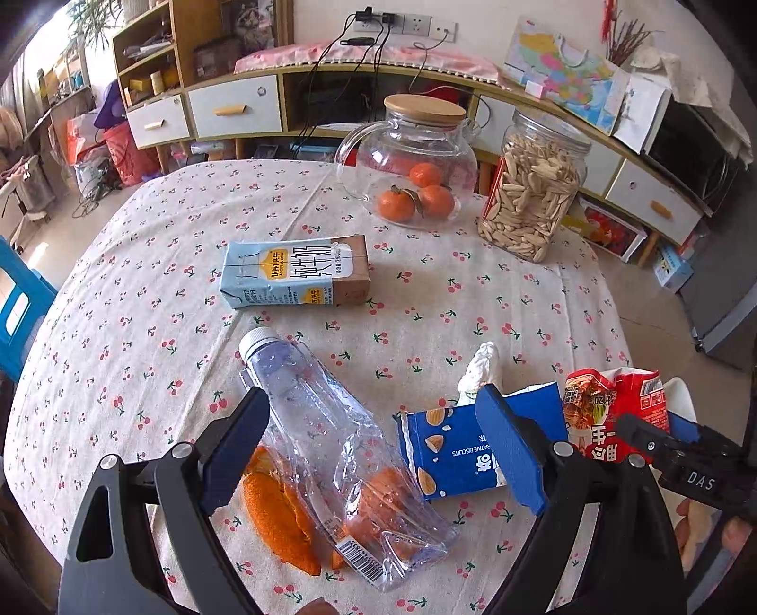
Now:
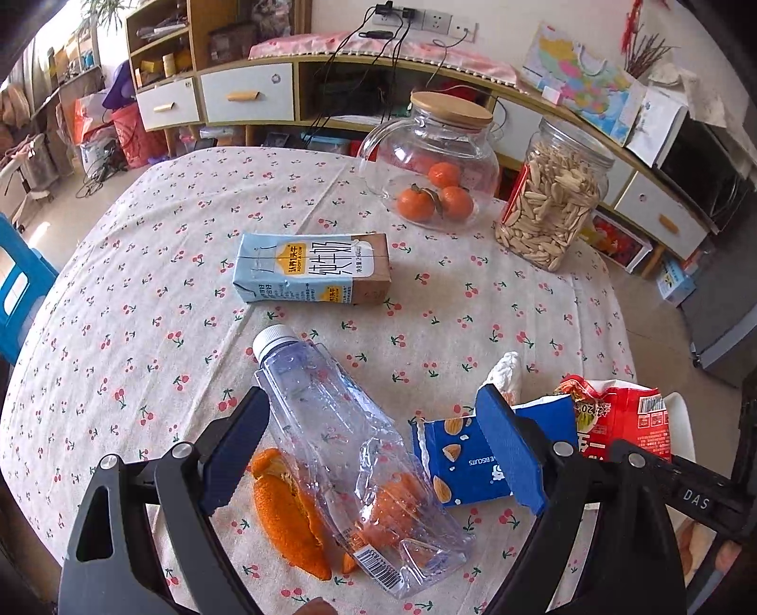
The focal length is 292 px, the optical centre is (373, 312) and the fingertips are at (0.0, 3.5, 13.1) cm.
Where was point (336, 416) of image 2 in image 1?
[320, 413]
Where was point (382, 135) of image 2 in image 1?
[356, 139]
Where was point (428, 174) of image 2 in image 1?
[409, 175]
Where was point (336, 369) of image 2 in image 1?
[318, 367]
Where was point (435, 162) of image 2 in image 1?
[414, 163]
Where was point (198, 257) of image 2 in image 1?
[189, 268]
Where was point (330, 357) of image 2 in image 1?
[309, 355]
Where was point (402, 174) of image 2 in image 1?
[384, 177]
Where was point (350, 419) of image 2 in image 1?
[333, 415]
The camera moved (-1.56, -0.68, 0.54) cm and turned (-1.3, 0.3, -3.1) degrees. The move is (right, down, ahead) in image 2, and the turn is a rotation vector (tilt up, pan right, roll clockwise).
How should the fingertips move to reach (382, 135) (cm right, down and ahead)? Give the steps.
Match in image 1: (356, 139)
Lens distortion: too large to triangulate
Depth by eye ≈ 22.1 cm
Right of the camera ≈ 0.8 cm
Down from the camera ≈ -15.5 cm
From the fingertips = (right, down, depth) - fingertips = (0.8, -15.5, 22.1) - (0.0, 3.5, 13.1) = (0.8, -19.0, 9.0) cm
Between the fingers? no
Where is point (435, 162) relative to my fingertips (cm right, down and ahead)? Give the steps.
Match in image 1: (414, 163)
Lens distortion: too large to triangulate
Depth by eye ≈ 25.2 cm
Right of the camera ≈ 6.0 cm
Down from the camera ≈ -14.6 cm
From the fingertips = (right, down, depth) - fingertips = (6.0, -14.6, 25.2) - (0.0, 3.5, 13.1) = (6.0, -18.1, 12.1) cm
Between the fingers? no
